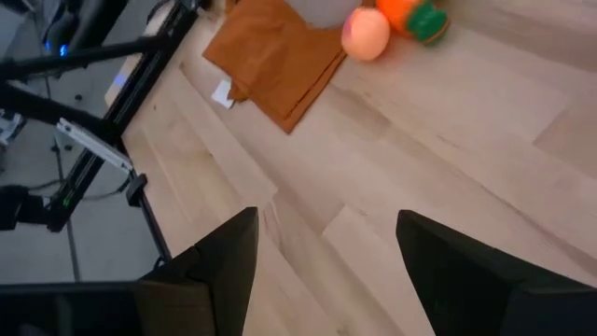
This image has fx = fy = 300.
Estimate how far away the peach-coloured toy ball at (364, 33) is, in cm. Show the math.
Physical size ≈ 4.7 cm
Opposite edges: (344, 29), (388, 38)
Apparent size = √((388 − 344)² + (38 − 29)²) = 45 px
Depth = focal length × physical size ÷ apparent size = 300 × 4.7 ÷ 45 = 31.3 cm
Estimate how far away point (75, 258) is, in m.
2.52
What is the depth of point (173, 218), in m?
0.47
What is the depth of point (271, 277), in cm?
34.2
